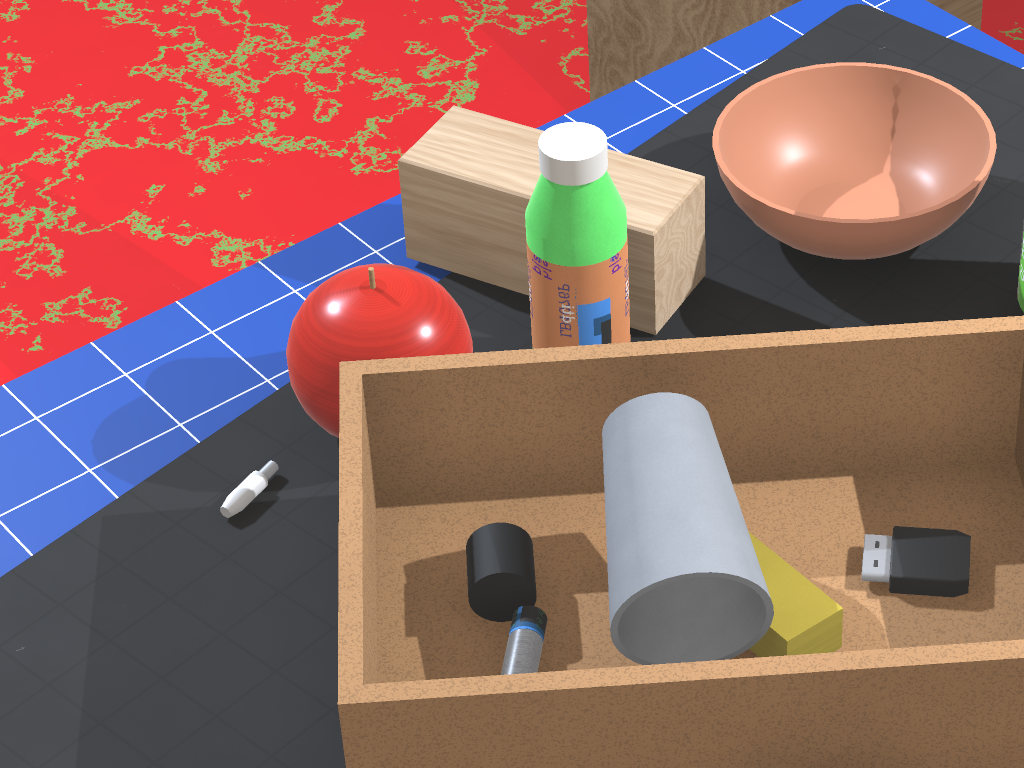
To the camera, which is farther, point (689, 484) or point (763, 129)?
point (763, 129)

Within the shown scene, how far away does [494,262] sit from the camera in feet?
4.242

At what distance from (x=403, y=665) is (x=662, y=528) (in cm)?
12.9

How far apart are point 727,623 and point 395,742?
158mm

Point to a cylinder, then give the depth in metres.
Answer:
(500,571), 1.105 metres

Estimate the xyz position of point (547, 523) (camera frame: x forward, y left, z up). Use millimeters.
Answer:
(1167, -15, -60)

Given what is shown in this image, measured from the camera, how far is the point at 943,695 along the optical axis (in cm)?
100.3

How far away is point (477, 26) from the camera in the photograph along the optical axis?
3.047 metres

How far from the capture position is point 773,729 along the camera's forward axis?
1.010 m

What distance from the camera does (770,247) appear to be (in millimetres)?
1316

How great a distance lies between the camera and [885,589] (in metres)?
1.126

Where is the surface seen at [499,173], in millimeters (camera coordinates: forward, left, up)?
(1271, 6, 99)

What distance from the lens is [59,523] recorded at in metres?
1.192

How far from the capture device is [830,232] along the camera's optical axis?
125.7cm

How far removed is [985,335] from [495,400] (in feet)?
0.687

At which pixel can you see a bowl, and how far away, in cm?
[853, 157], 135.7 cm

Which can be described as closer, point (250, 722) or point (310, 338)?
point (250, 722)

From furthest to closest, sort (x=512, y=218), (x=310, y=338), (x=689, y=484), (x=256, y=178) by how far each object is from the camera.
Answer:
(x=256, y=178) → (x=512, y=218) → (x=310, y=338) → (x=689, y=484)

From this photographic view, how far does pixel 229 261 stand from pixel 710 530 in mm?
1723
